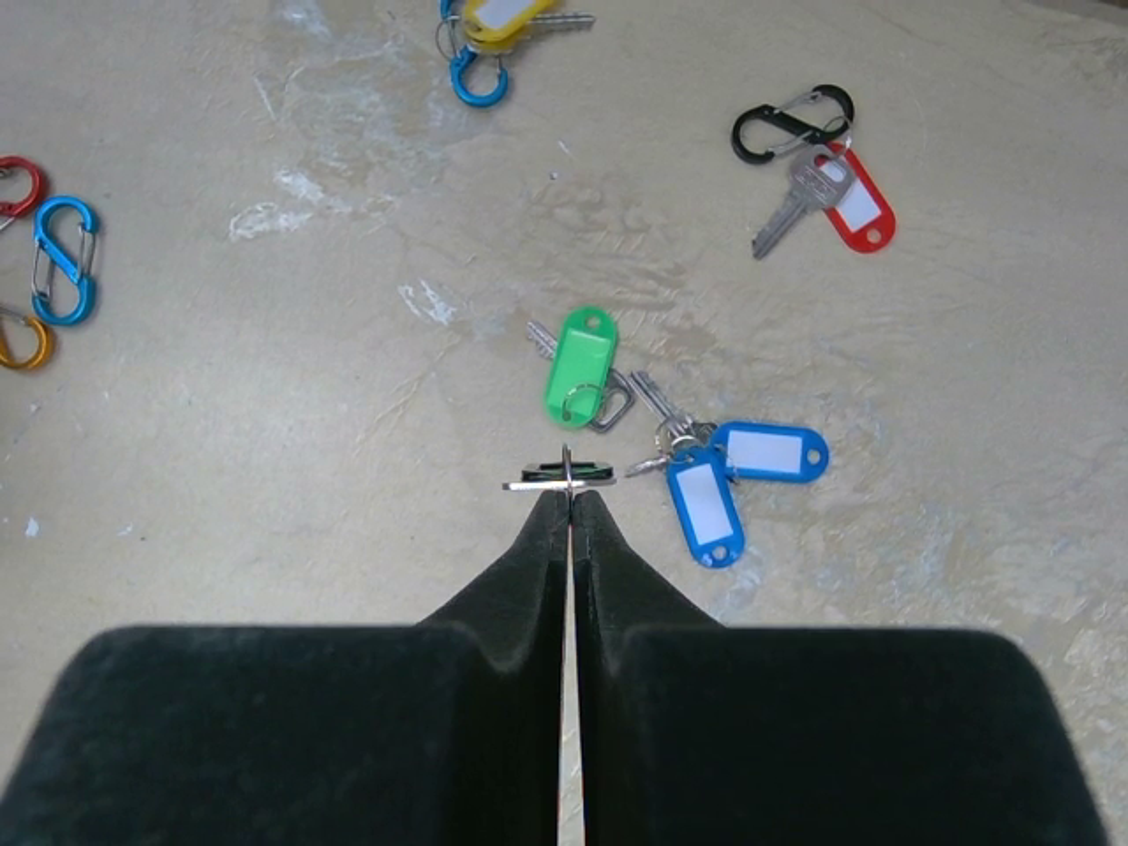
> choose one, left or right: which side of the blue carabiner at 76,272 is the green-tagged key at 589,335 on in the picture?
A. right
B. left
A. right
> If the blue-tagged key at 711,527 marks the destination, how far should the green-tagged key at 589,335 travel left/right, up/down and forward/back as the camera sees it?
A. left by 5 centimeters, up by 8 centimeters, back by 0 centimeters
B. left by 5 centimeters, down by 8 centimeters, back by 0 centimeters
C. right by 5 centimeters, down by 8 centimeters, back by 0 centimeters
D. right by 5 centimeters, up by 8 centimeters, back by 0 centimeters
C. right by 5 centimeters, down by 8 centimeters, back by 0 centimeters
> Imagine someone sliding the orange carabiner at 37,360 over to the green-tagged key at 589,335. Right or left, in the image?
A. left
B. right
B. right
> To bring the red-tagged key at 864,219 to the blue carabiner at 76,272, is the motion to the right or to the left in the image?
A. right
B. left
B. left
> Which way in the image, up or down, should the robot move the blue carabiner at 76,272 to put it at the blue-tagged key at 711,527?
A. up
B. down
B. down
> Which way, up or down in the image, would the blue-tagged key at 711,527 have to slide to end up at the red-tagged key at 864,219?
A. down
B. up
B. up
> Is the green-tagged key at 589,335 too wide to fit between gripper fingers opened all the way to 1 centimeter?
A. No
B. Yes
B. Yes
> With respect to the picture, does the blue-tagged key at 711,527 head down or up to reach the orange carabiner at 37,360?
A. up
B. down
A. up
